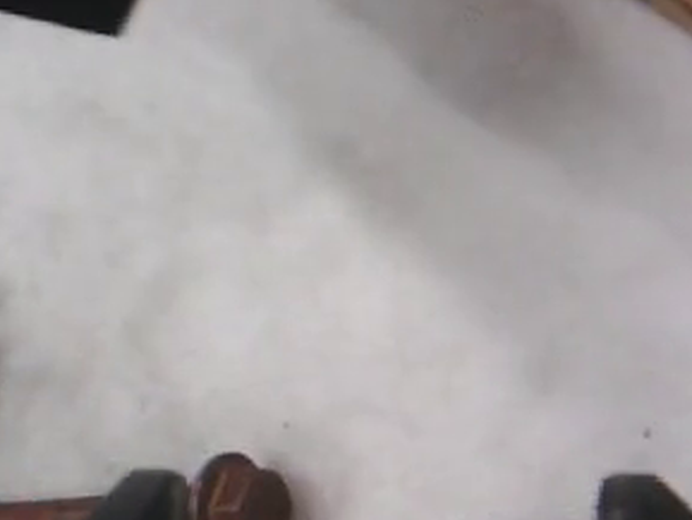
What is the distance between the camera and the point at (x=513, y=121)? Use a full sentence.

Along the camera's viewing axis, the point at (x=513, y=121) is 0.206 m out.

What is the distance between the camera and the point at (x=504, y=353)? Use a full sentence.

Along the camera's viewing axis, the point at (x=504, y=353) is 0.201 m out.

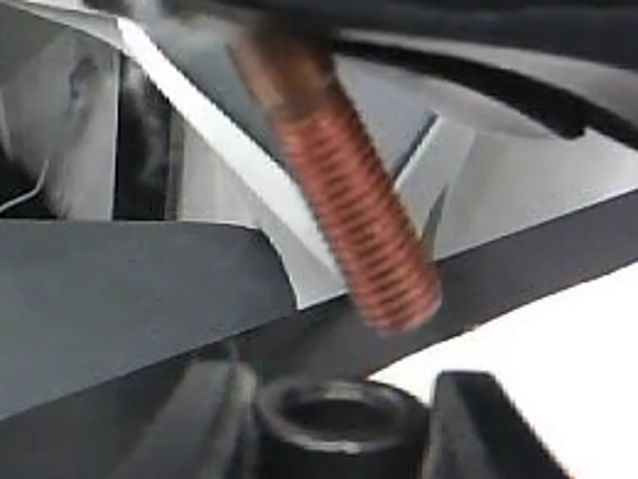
What is the distance between the camera and the point at (x=143, y=160)? Use a full sentence.

Along the camera's viewing axis, the point at (x=143, y=160) is 1.461 m out.

What is the distance between the camera and the point at (x=114, y=268)? Use a full sentence.

Along the camera's viewing axis, the point at (x=114, y=268) is 1.028 m out.

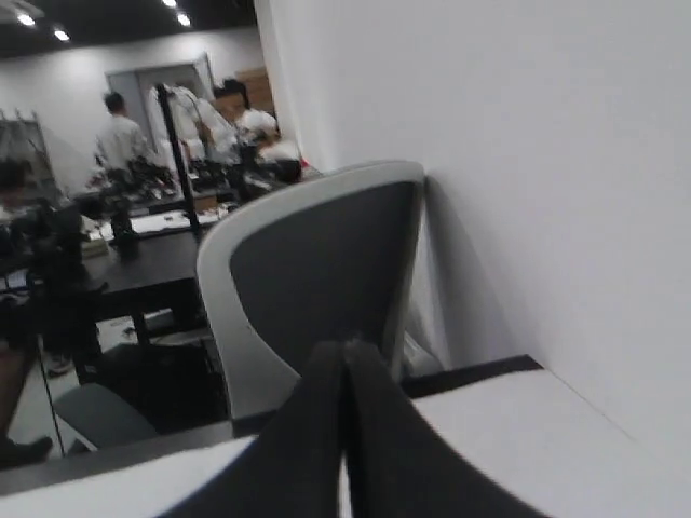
What is the distance between the camera and the office chair at pixel (x=314, y=270)? Use a full sentence.

Along the camera's viewing axis, the office chair at pixel (x=314, y=270) is 0.770 m out.

What is the distance between the camera and the point at (x=478, y=369)? Use a full sentence.

Along the camera's viewing axis, the point at (x=478, y=369) is 0.659 m out.

